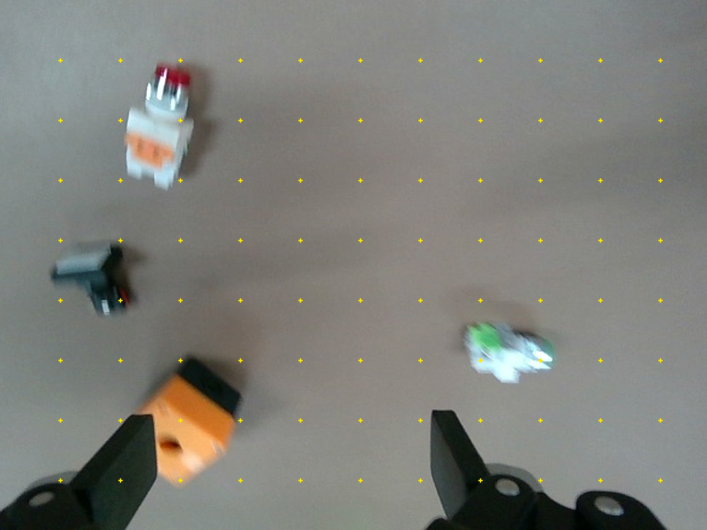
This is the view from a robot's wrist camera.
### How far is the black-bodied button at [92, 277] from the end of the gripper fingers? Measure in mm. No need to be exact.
Close to 281 mm.

